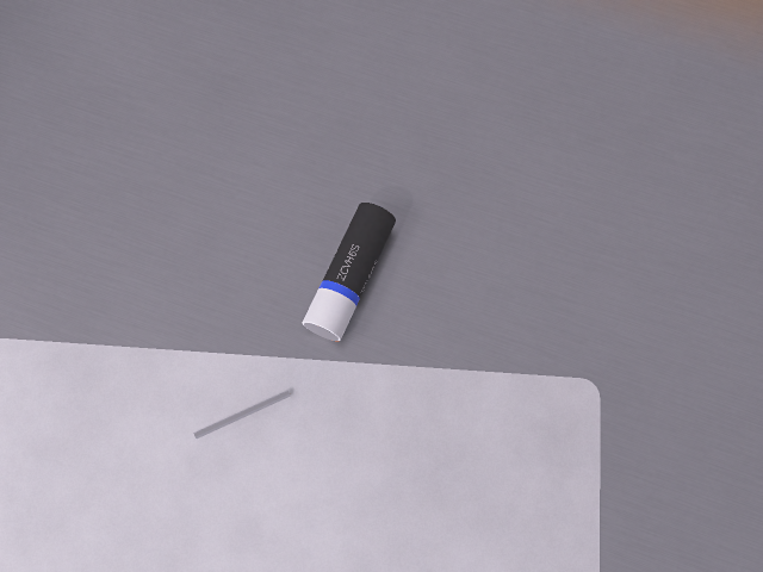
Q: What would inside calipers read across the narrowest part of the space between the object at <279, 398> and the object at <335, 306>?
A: Approx. 3.2 cm.
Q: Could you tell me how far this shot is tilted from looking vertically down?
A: Approx. 18°.
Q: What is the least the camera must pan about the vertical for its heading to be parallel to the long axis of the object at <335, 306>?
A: Approx. 24°.
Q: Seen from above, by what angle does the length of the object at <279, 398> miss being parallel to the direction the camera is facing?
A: Approx. 65°.
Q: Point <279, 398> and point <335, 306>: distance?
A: Approx. 5.3 cm.
